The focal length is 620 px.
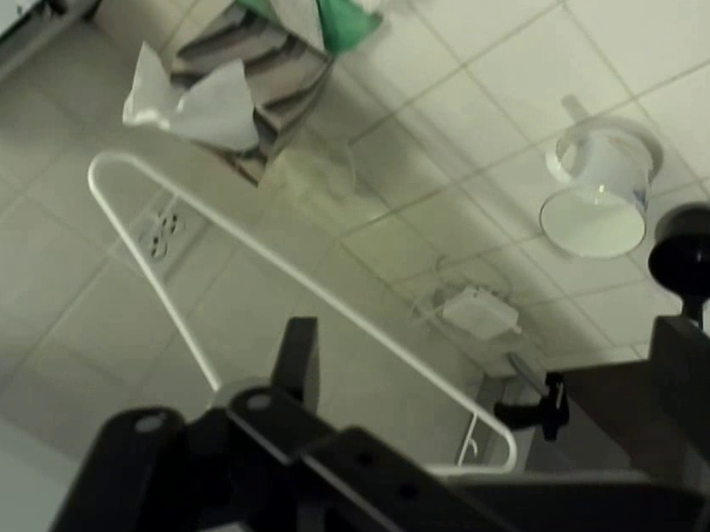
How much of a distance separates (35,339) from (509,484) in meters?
0.669

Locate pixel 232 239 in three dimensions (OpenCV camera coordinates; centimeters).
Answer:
(-16.1, -3.4, 81.8)

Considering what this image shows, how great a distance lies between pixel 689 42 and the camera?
1.601 ft

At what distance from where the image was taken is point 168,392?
2.387 ft

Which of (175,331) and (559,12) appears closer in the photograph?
(559,12)

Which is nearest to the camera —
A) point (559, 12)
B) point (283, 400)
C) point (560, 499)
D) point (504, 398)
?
point (560, 499)

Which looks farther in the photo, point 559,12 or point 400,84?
point 400,84

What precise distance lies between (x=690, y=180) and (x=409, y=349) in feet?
1.593

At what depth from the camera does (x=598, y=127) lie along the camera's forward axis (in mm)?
580

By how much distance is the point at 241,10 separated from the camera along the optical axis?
62.6 cm

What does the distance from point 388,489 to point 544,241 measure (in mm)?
686

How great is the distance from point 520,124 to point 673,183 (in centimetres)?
15.8

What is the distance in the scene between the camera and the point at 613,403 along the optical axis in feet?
8.863

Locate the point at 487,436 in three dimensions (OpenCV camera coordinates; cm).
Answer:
(21.5, 27.5, 100.1)

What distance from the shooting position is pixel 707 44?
1.584 feet

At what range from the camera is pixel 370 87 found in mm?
668

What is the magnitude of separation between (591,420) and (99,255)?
2.674 metres

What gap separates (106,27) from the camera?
0.779 meters

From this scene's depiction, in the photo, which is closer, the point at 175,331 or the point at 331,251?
the point at 175,331

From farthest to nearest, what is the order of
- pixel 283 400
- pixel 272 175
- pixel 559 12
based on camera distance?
pixel 272 175 > pixel 559 12 > pixel 283 400

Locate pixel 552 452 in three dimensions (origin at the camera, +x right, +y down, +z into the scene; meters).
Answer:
(0.847, 0.803, 2.651)

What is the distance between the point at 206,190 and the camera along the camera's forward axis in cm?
81.4

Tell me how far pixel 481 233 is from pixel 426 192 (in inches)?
3.44
